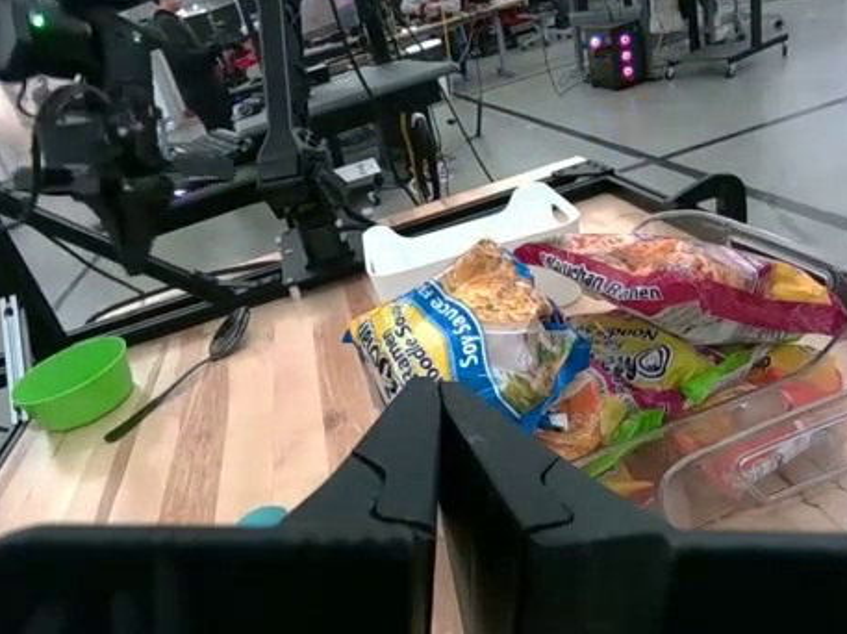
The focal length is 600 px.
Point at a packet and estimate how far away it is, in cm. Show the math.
Pixel: (718, 293)
Edges: (674, 332), (691, 239)
Apparent size = √((691 − 674)² + (332 − 239)²) = 95 px
True size ≈ 4.6 cm
Depth = focal length × true size / apparent size = 600 × 4.6 / 95 = 29.1 cm
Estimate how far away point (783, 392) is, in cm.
31.0
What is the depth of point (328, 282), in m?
0.752
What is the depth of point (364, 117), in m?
1.206
